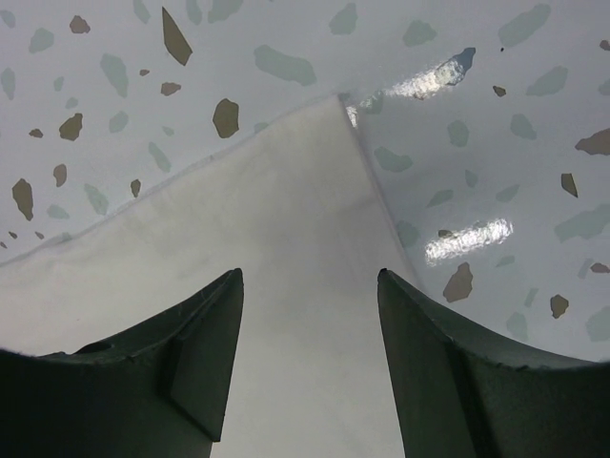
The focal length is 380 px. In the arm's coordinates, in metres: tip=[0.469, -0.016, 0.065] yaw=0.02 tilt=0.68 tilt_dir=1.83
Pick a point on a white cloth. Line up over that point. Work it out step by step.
White cloth: at (287, 210)
Where the gripper would land: (328, 248)
Offset right in the picture ≈ -0.021 m
Offset up in the picture ≈ 0.019 m
Picture right, in the arm's axes = (cos(yaw), sin(yaw)) = (cos(0.02), sin(0.02)) = (1.000, 0.020)
Picture up, in the arm's axes = (-sin(yaw), cos(yaw)) = (-0.020, 1.000)
Move = offset right * picture right + offset up * picture up = -0.021 * (1.000, 0.020) + 0.019 * (-0.020, 1.000) = (-0.021, 0.019) m
Target = tip + move = (0.469, -0.016) + (-0.021, 0.019) = (0.448, 0.003) m
Length of the move = sqrt((-0.021)^2 + 0.019^2) = 0.028 m
Lined up to begin with (within 0.02 m)? 0.028 >= 0.02, so no
